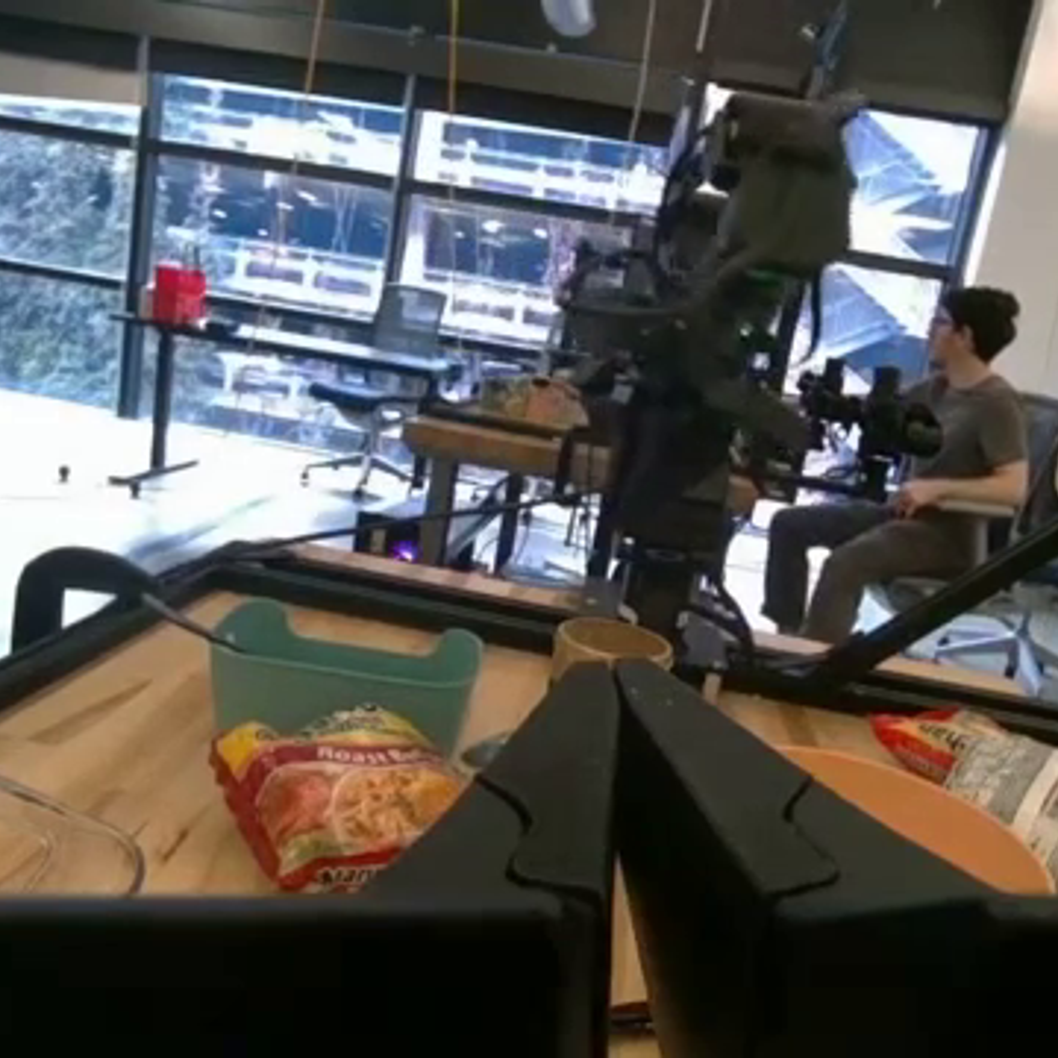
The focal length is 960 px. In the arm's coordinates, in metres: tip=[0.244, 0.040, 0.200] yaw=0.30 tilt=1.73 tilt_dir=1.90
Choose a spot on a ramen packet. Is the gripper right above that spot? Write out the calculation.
Ramen packet: pixel (342, 789)
Spot straight below the gripper: below the picture
Gap right in the picture: about -0.073 m
Gap up in the picture: about 0.288 m
Picture right, in the arm's axes = (cos(yaw), sin(yaw)) = (cos(0.30), sin(0.30)) = (0.955, 0.296)
Picture up, in the arm's axes = (-sin(yaw), cos(yaw)) = (-0.296, 0.955)
Move = gap right * picture right + gap up * picture up = -0.073 * (0.955, 0.296) + 0.288 * (-0.296, 0.955) = (-0.155, 0.253) m
Target = tip + move = (0.244, 0.040) + (-0.155, 0.253) = (0.089, 0.293) m
Length of the move = sqrt((-0.155)^2 + 0.253^2) = 0.297 m
Lined up (within 0.02 m)? 0.297 >= 0.02, so no
